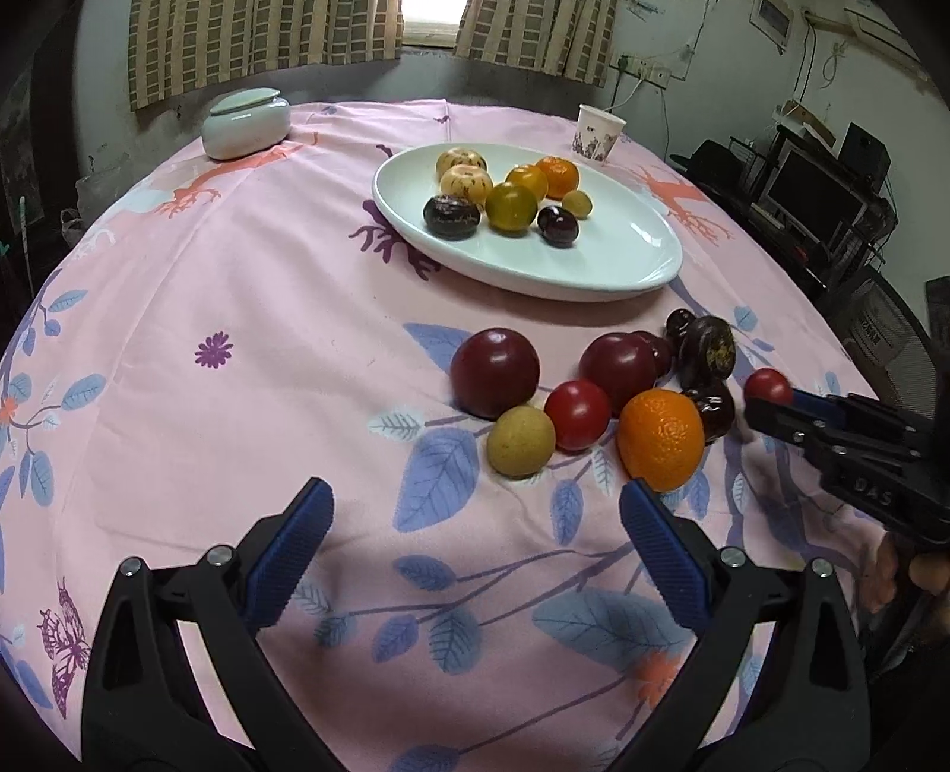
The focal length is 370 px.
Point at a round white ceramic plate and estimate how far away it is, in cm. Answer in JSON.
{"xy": [624, 253], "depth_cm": 27.5}
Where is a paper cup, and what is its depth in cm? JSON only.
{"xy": [598, 129], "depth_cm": 40.1}
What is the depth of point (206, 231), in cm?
23.1
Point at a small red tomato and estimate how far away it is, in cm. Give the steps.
Pixel: (579, 405)
Edges: (568, 381), (591, 444)
Apparent size = √((591 − 568)² + (444 − 381)²) = 67 px
Real size ≈ 2.9 cm
Depth = focal length × real size / apparent size = 370 × 2.9 / 67 = 16.0 cm
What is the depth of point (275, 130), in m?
0.363
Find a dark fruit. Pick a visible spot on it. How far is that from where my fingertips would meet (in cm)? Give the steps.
Where the fingertips would meet: pixel (474, 471), depth ≈ 13.1 cm
Dark fruit: pixel (496, 368), depth ≈ 14.9 cm
Forward = object depth − fingertip depth = 14.9 − 13.1 = 1.8 cm
Right of the fingertips ≈ 0.9 cm
Down from the fingertips ≈ -3.8 cm
Straight-line distance = √(forward² + right² + down²) = √(1.8² + 0.9² + (-3.8)²) = 4.3 cm
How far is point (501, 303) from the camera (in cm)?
21.8
